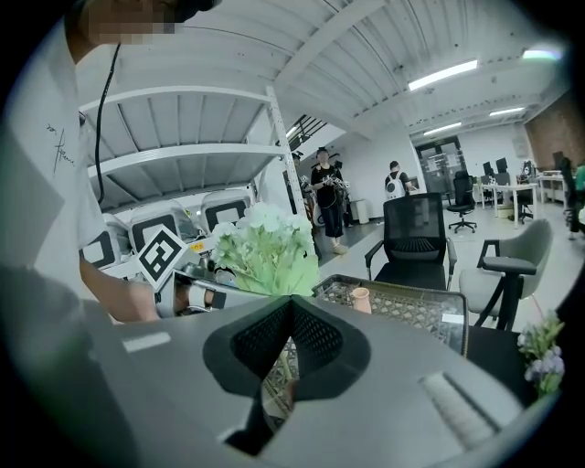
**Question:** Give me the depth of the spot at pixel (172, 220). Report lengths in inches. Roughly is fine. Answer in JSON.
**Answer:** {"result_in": 20}

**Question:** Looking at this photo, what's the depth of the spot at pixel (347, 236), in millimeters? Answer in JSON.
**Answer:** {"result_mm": 3018}

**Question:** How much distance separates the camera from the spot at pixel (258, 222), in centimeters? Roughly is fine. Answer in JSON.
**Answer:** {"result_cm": 17}

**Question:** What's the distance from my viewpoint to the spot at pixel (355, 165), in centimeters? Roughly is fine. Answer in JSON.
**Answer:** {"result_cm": 376}

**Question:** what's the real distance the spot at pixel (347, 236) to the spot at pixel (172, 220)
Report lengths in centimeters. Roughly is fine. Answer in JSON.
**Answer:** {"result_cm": 308}

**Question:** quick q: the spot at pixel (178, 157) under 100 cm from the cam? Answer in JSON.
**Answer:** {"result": true}

